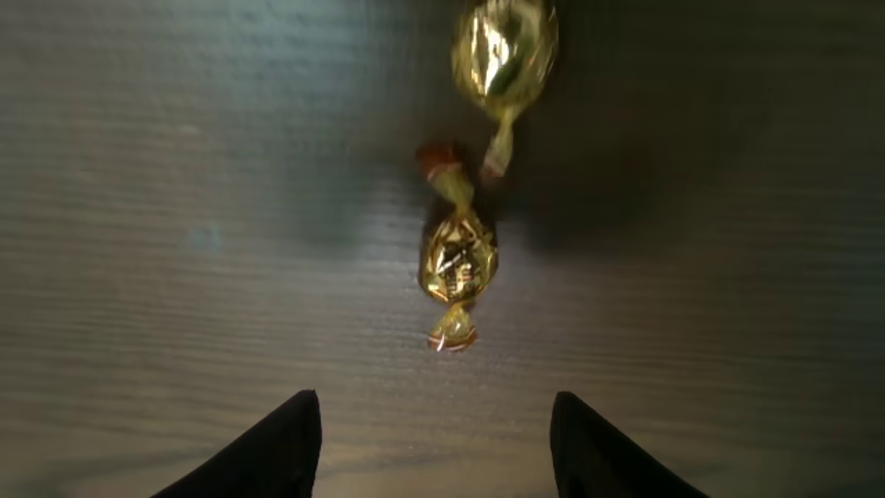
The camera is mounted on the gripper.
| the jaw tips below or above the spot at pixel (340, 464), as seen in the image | above |
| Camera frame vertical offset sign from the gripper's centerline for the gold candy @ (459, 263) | up |
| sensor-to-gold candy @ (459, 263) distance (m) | 0.12 |
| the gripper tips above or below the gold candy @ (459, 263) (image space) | below |
